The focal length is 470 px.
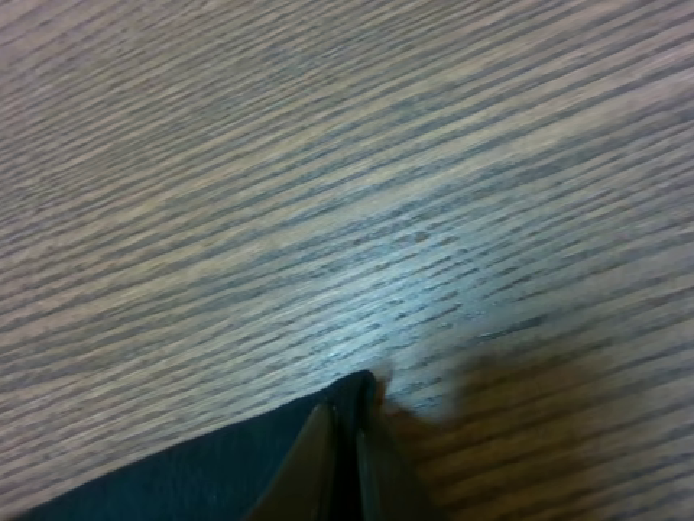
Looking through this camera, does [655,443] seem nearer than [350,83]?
Yes

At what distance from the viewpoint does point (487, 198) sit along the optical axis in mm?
106

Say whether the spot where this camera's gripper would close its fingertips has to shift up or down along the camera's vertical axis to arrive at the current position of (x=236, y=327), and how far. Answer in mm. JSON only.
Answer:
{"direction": "up", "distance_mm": 18}

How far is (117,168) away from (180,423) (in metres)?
0.072

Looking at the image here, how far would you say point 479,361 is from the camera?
0.323ft

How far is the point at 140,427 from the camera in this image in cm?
11.2

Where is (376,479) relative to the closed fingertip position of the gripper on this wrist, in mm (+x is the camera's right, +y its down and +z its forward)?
(4, -5, -32)

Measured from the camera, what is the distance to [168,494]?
0.351 feet

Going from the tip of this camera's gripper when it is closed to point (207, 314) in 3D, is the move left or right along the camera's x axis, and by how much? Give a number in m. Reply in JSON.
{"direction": "left", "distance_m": 0.034}

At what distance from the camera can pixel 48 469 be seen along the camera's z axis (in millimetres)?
115

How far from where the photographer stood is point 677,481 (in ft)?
0.281

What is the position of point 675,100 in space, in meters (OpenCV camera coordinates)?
(0.072, -0.035, 0.102)

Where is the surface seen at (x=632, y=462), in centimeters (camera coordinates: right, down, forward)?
(5.4, 3.8, 8.8)

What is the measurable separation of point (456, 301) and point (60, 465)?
10.4cm

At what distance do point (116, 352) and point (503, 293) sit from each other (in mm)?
95

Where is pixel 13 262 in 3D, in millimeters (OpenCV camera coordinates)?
(-95, 1, 132)

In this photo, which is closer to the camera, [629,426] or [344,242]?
[629,426]

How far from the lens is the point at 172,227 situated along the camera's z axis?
123mm

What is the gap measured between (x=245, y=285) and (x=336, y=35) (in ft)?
0.233

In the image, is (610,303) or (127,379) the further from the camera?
(127,379)

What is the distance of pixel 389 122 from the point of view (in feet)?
0.381

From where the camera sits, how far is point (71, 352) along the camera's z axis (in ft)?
0.398

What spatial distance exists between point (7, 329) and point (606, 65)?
16.7 centimetres

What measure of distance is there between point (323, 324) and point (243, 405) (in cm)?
2.6

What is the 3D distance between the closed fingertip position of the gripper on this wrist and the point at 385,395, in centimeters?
1.2
